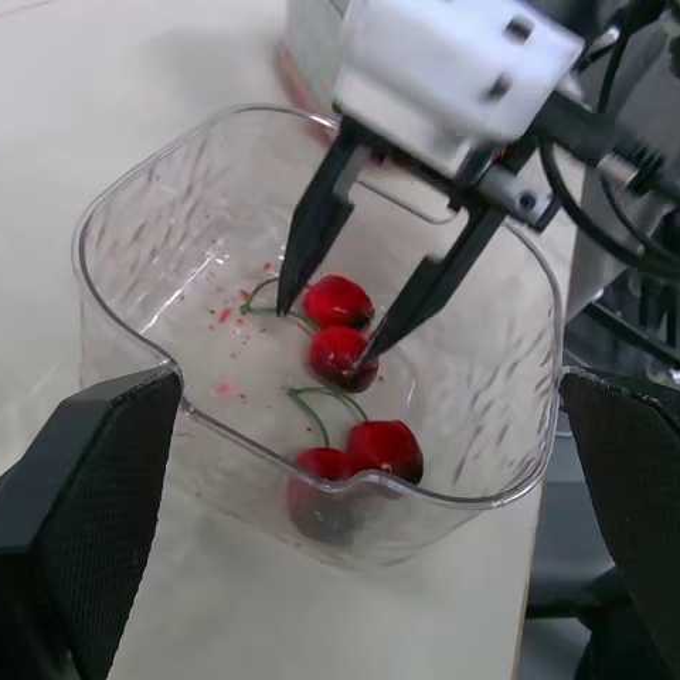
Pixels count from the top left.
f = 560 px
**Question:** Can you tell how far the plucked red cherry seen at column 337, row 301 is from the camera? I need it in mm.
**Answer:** 260

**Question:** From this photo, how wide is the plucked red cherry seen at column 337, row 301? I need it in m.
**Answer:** 0.031

